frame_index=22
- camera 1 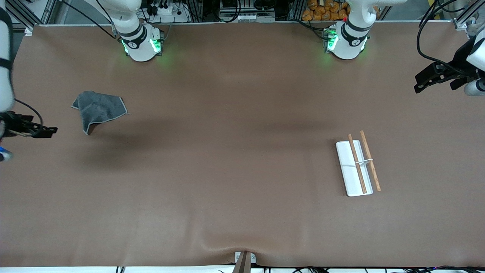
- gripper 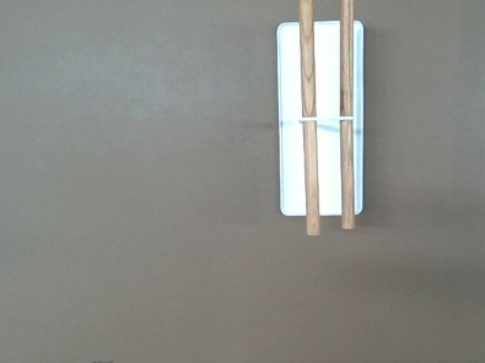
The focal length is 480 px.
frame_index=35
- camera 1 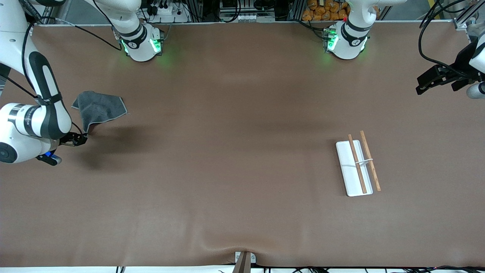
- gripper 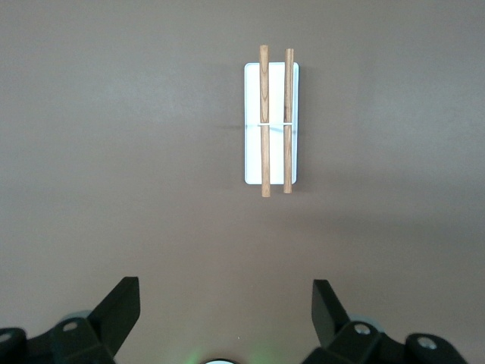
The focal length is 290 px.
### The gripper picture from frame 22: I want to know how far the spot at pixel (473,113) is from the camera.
58.5 centimetres

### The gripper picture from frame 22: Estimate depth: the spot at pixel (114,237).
65.9 centimetres

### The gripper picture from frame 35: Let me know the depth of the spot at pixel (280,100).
58.8 centimetres

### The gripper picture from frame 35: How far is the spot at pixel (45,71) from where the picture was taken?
59.9 centimetres

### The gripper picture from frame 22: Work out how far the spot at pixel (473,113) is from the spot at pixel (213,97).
33.2 centimetres

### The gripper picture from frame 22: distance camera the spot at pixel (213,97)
62.5 centimetres

